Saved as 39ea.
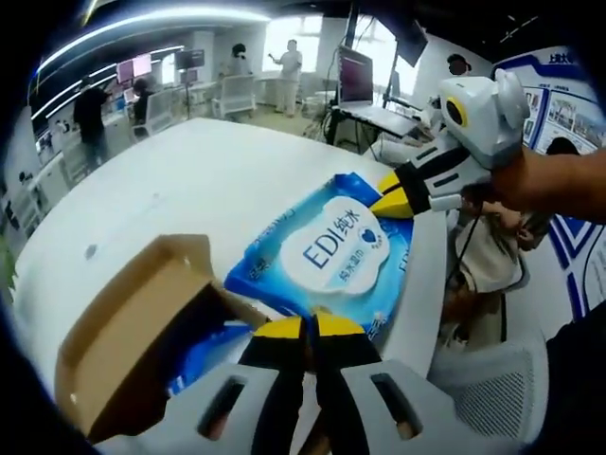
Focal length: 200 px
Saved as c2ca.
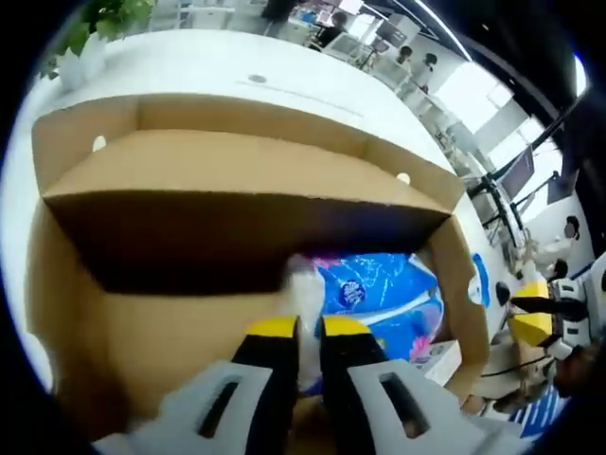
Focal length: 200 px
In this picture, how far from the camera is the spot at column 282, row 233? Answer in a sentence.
The depth of the spot at column 282, row 233 is 10.6 cm.
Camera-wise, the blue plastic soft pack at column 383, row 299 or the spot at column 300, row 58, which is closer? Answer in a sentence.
Comparing the blue plastic soft pack at column 383, row 299 and the spot at column 300, row 58, the smaller distance from the camera belongs to the blue plastic soft pack at column 383, row 299.
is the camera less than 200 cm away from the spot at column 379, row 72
No
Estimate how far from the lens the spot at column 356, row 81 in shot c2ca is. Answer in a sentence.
The spot at column 356, row 81 in shot c2ca sits 57.0 cm from the camera.
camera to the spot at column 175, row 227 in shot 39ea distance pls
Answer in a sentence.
The spot at column 175, row 227 in shot 39ea has a depth from the camera of 30.4 cm.
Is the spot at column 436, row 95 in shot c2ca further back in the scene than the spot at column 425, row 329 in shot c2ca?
Yes
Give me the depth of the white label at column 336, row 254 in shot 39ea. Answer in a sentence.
The depth at the white label at column 336, row 254 in shot 39ea is 14.9 cm.
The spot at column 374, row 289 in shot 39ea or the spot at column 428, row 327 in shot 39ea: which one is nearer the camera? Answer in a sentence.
Of the spot at column 374, row 289 in shot 39ea and the spot at column 428, row 327 in shot 39ea, the camera is closer to the spot at column 374, row 289 in shot 39ea.
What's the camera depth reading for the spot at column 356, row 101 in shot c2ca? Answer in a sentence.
The spot at column 356, row 101 in shot c2ca lies at roughly 42.7 cm from the camera.
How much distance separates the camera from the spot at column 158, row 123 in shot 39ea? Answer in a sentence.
The z-distance from the camera to the spot at column 158, row 123 in shot 39ea is 162.4 cm.
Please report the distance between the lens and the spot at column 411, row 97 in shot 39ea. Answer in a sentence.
Relative to the camera, the spot at column 411, row 97 in shot 39ea sits at a depth of 292.4 cm.
